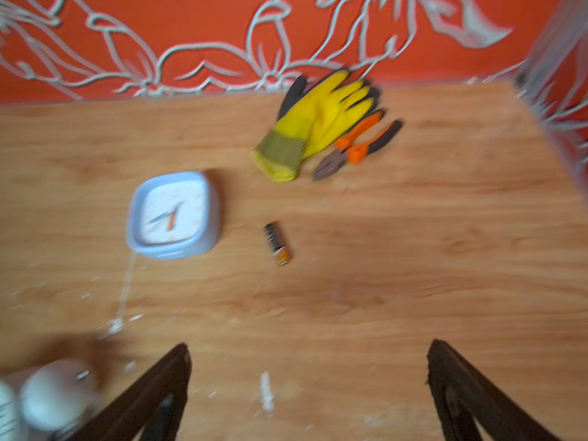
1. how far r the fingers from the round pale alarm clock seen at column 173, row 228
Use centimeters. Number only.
24.6
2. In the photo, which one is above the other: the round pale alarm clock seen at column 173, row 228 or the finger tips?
the round pale alarm clock seen at column 173, row 228
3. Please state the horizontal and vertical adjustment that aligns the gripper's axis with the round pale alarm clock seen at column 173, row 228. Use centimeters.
left: 15.9, then down: 5.0
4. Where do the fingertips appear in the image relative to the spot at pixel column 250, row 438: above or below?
above
